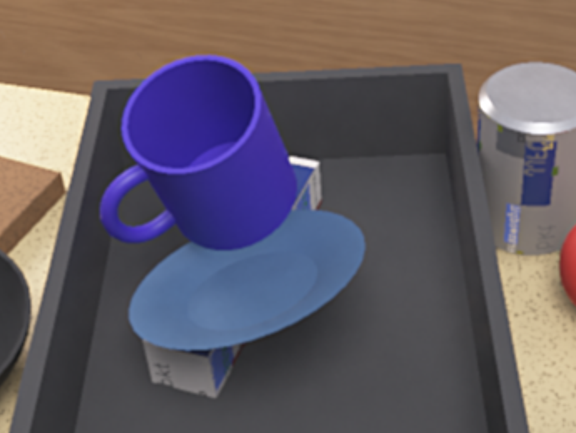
**Measure the straight-line distance from the mug @ (196, 132) to the plate @ (247, 285). Roughly is fine.**
11 cm

**Who is nearer to the camera, the spot at pixel (391, 56) or the mug @ (196, 132)?**
the mug @ (196, 132)

**Tell me whether the spot at pixel (196, 338) is closer to the camera than the spot at pixel (488, 169). Reply YES or NO.**
YES

